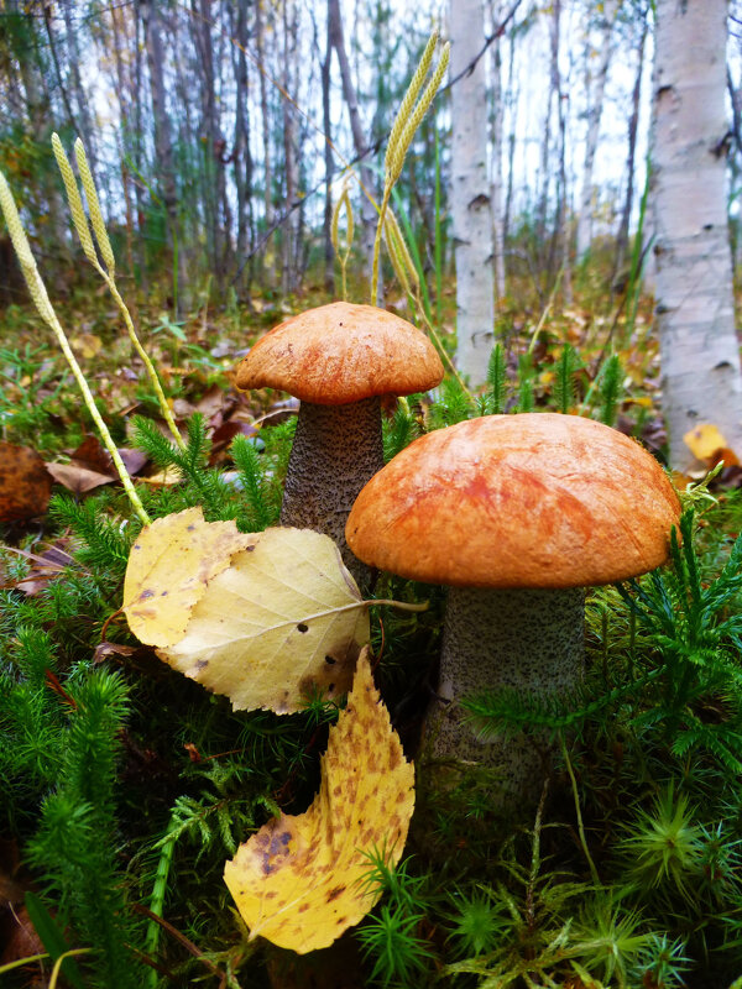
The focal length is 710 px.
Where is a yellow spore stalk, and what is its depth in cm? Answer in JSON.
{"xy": [104, 255], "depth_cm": 21.5}
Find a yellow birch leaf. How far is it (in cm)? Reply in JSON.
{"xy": [330, 833], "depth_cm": 15.5}
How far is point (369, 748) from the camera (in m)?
0.157
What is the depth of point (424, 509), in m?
0.143
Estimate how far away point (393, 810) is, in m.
0.147
